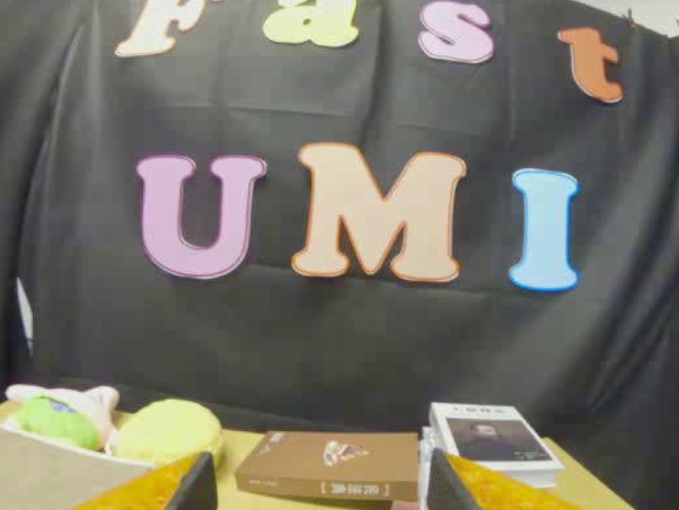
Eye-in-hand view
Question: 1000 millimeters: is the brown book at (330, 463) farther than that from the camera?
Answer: no

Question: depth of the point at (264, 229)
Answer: I'd estimate 917 millimeters.

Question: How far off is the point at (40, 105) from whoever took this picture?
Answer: It's 856 millimeters away.

